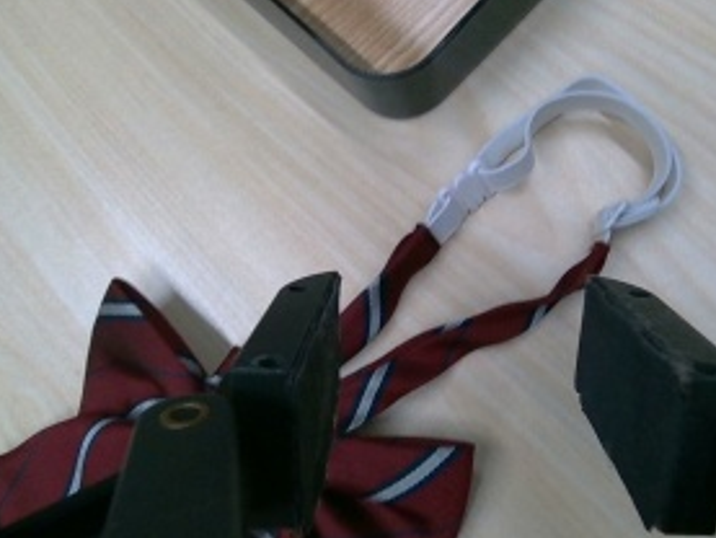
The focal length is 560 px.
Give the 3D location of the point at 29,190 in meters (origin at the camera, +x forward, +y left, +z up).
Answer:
(0.218, 0.121, 0.029)

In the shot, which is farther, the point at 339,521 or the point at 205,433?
the point at 339,521

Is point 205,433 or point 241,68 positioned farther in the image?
point 241,68

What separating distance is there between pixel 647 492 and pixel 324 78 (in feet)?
0.54

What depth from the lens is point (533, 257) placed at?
0.562 ft

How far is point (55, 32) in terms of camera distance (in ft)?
0.75

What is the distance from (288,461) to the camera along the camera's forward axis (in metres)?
0.07

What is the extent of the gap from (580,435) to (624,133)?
3.73 inches

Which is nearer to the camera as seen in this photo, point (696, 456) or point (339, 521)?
point (696, 456)

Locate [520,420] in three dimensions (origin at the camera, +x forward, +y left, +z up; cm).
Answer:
(16.4, -4.9, -4.5)

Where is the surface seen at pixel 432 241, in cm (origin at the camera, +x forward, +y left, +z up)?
(17.3, -2.4, 0.8)

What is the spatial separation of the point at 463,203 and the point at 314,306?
0.10 m

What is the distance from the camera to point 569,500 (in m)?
0.16

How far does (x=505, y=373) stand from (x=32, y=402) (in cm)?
16.1

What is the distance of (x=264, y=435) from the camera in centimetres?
7.4

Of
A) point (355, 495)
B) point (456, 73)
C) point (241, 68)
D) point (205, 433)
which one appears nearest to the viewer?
point (205, 433)

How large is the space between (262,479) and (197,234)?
0.450 feet

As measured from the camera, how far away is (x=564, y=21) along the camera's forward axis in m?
0.18

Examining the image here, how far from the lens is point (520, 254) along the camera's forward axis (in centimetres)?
17.2

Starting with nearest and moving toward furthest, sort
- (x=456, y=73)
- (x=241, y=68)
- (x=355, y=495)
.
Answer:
1. (x=355, y=495)
2. (x=456, y=73)
3. (x=241, y=68)

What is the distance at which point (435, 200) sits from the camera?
173mm

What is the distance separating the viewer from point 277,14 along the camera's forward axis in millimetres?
178
